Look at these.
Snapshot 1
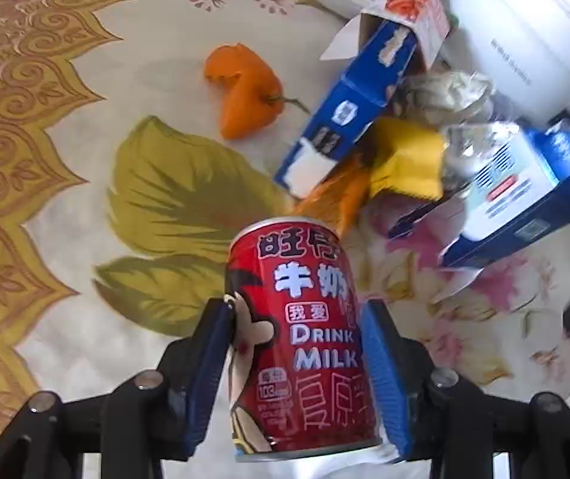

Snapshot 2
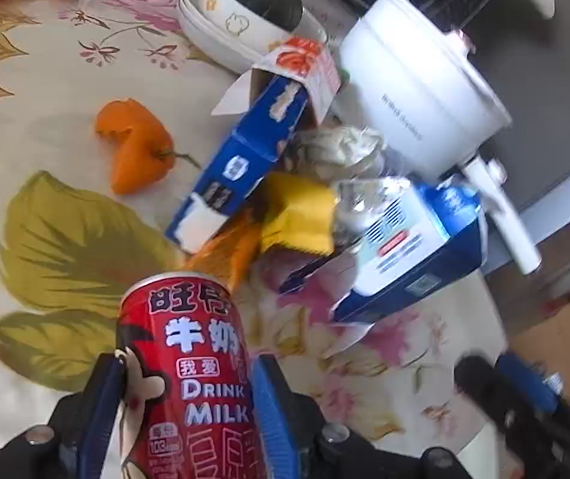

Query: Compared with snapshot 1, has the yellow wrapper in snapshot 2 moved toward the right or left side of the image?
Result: left
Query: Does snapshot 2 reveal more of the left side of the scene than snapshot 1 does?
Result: no
